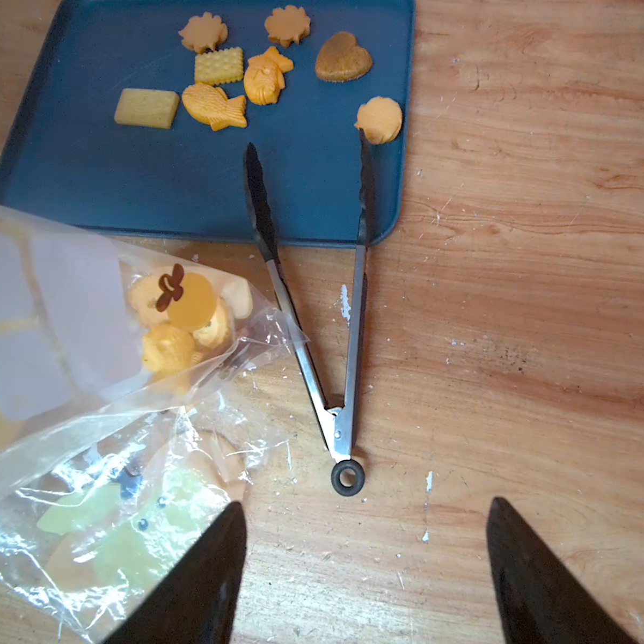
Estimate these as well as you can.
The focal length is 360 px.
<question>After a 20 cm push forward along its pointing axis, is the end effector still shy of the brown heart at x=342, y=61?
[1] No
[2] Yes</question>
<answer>[2] Yes</answer>
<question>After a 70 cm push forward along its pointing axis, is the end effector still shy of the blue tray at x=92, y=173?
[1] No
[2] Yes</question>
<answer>[1] No</answer>
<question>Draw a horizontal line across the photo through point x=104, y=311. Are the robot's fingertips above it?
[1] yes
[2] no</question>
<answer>[2] no</answer>
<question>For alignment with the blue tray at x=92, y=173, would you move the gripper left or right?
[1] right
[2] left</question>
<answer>[2] left</answer>
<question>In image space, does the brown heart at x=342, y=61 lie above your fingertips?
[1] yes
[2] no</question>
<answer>[1] yes</answer>
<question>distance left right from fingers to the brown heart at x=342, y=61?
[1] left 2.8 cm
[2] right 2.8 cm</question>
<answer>[1] left 2.8 cm</answer>
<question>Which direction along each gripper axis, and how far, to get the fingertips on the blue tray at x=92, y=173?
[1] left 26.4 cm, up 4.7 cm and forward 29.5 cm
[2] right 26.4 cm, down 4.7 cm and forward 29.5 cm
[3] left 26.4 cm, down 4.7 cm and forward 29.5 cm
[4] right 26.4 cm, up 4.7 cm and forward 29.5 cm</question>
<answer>[1] left 26.4 cm, up 4.7 cm and forward 29.5 cm</answer>
